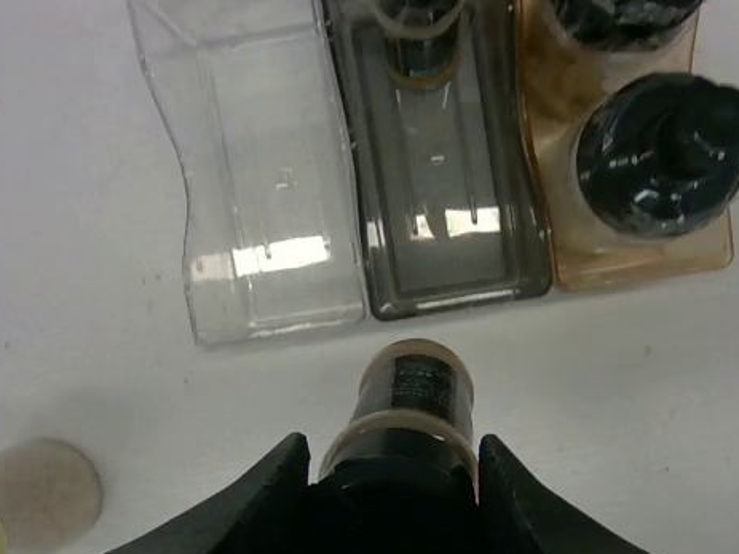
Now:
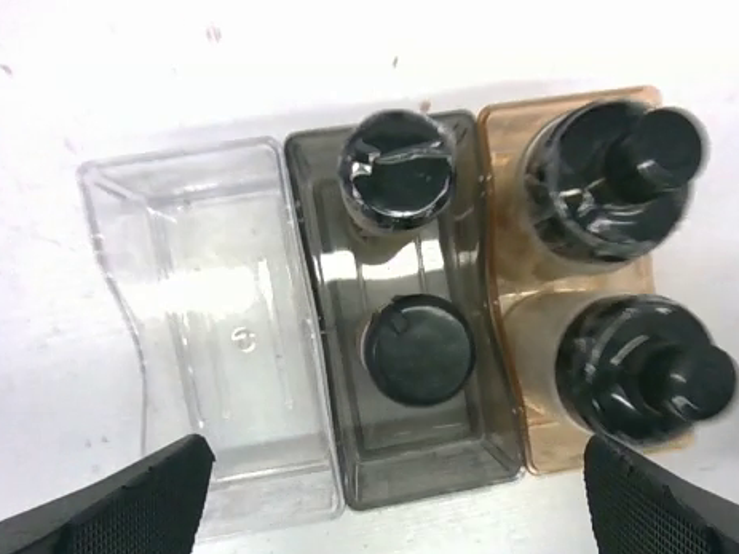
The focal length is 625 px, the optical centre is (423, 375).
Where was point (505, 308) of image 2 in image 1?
[539, 144]
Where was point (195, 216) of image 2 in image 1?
[240, 59]
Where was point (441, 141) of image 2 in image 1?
out of view
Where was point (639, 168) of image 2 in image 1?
out of view
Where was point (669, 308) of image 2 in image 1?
[694, 79]
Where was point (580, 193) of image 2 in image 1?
out of view
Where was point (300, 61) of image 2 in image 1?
out of view
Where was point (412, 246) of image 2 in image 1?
[449, 85]
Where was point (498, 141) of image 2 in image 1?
out of view
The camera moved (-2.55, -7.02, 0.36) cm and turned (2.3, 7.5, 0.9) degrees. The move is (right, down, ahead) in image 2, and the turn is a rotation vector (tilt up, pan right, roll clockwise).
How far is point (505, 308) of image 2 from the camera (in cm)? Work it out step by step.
In image 1: (539, 144)
Lens distortion: small
Corrected for the turn = (539, 144) rotated by (-2.3, -7.5, -0.9) degrees = (452, 174)
Parallax in y = 174 - 308 = -134 px
Pixels from centre = 174 - 375 = -201 px
Depth = (focal length * move down - pixels from centre * move ahead) / parallax = (625 * (-7.02) - (-201) * 0.36) / (-134) = (-4387.5 - (-72.36)) / (-134) = -4315.14 / (-134) = 32.2 cm
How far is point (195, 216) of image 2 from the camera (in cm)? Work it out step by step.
In image 1: (240, 59)
Lens distortion: small
Corrected for the turn = (240, 59) rotated by (-2.3, -7.5, -0.9) degrees = (147, 79)
Parallax in y = 79 - 216 = -137 px
Pixels from centre = 79 - 375 = -296 px
Depth = (focal length * move down - pixels from centre * move ahead) / parallax = (625 * (-7.02) - (-296) * 0.36) / (-137) = (-4387.5 - (-106.56)) / (-137) = -4280.94 / (-137) = 31.2 cm
